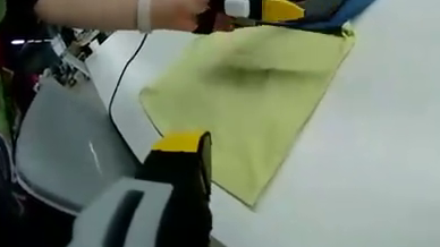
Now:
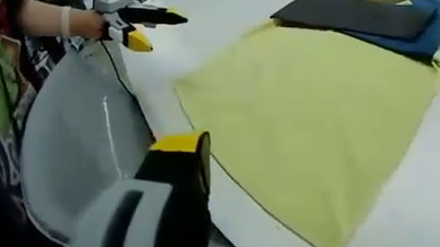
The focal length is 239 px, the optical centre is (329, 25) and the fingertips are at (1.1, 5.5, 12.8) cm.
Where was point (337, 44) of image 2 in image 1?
[263, 34]
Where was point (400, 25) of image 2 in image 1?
[318, 8]
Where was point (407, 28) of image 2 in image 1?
[324, 10]
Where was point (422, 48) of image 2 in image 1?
[334, 23]
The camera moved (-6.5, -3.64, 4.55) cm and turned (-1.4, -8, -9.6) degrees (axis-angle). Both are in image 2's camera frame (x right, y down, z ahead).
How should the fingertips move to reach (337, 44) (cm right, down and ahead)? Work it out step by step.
Same point in image 1: (263, 34)
Lens distortion: small
With the camera's turn undone = (263, 34) rotated by (1.4, 8, 9.6) degrees = (298, 20)
Disparity in x = 298 − 337 = -39 px
Pixels from centre = 298 − 329 = -31 px
Depth = (focal length × move right − pixels from centre × move ahead) ÷ disparity = (239 × (-6.5) − (-31) × 4.55) ÷ (-39) = (-1553.5 − (-141.05)) ÷ (-39) = -1412.45 ÷ (-39) = 36.2 cm
Right of the camera = (x − centre x) × depth ÷ focal length = (337 − 329) × 36.2 ÷ 239 = 1.2 cm
Down from the camera = (y − centre y) × depth ÷ focal length = (44 − 25) × 36.2 ÷ 239 = 2.9 cm
Offset = (right, down, depth) − fingertips = (1.2, 2.9, 36.2) − (1.1, 5.5, 12.8) = (0.1, -2.6, 23.4) cm
Between the fingers? no
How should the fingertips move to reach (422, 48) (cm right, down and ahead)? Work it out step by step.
Same point in image 1: (334, 23)
Lens distortion: too large to triangulate
Depth by eye ≈ 29.4 cm
Right of the camera ≈ 12.1 cm
Down from the camera ≈ 3.0 cm
Offset = (right, down, depth) − fingertips = (12.1, 3.0, 29.4) − (1.1, 5.5, 12.8) = (11.0, -2.5, 16.6) cm
Between the fingers? no
